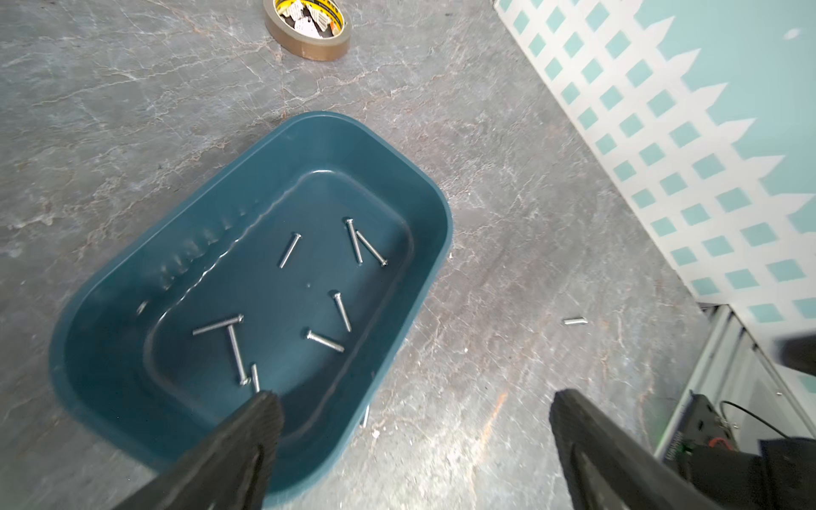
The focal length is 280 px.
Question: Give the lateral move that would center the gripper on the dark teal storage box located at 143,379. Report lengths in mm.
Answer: 173 mm left, roughly.

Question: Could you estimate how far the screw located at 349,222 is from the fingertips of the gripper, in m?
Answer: 0.208 m, roughly.

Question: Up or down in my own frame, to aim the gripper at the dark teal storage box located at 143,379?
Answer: It's down.

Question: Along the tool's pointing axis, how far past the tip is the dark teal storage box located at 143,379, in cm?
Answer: About 6.5 cm along the axis.

